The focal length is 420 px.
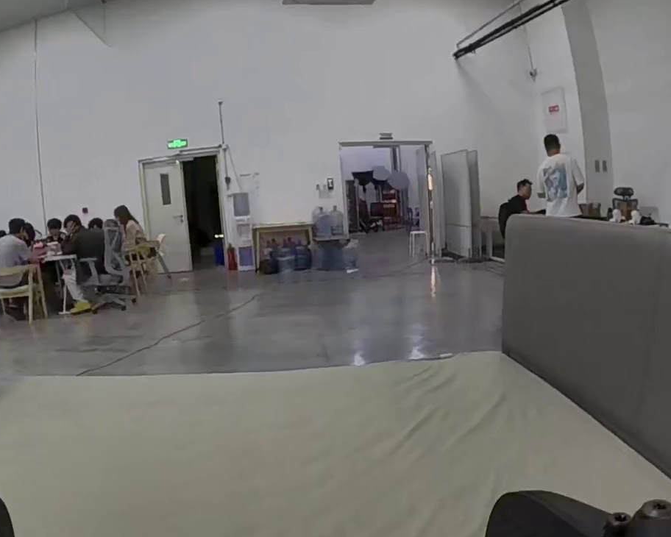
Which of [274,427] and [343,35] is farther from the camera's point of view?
[343,35]

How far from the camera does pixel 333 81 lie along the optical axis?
6.864 m

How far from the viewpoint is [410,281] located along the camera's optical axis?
554.7 centimetres

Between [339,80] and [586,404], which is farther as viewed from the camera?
[339,80]

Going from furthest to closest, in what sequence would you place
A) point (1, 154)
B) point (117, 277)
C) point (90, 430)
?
point (1, 154) > point (117, 277) > point (90, 430)

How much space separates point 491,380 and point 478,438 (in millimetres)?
359

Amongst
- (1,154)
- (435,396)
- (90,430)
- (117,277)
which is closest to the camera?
(90,430)

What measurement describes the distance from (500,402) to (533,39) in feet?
28.060

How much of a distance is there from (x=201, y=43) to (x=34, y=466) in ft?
23.776

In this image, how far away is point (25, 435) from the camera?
88.7 cm

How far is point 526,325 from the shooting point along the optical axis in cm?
133.7

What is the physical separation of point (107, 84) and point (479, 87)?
6.756 m

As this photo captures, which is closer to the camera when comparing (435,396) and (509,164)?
(435,396)

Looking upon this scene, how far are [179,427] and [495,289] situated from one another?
449.6 centimetres

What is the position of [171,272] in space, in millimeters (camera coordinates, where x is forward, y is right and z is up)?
(6860, -2840, -55)

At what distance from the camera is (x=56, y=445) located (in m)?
0.862

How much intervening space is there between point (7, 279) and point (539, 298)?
4969 millimetres

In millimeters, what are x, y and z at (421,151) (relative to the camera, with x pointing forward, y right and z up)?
(7563, 1650, 2157)

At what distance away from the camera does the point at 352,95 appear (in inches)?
274.17

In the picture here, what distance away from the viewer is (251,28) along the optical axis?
6445 mm

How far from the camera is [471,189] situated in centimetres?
650.1

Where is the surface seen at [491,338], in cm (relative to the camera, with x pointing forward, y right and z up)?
(320.1, 126.2, -53.6)

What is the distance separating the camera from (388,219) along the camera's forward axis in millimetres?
8105
